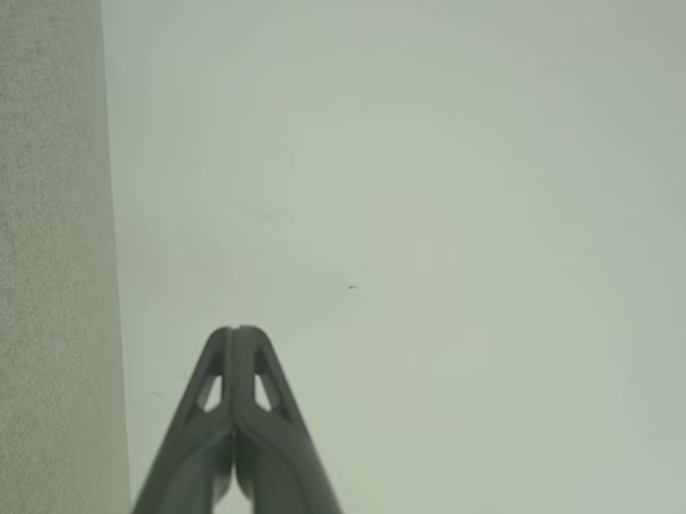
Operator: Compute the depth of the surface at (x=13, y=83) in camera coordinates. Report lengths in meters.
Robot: 0.167 meters.
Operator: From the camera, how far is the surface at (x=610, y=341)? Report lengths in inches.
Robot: 26.7 inches.
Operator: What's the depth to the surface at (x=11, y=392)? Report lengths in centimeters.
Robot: 18.6 centimeters.
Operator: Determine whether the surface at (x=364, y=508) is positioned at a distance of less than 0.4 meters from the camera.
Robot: No.
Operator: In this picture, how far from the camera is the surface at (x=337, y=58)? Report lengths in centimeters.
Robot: 55.5 centimeters.
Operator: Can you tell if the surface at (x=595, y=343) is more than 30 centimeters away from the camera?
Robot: Yes.
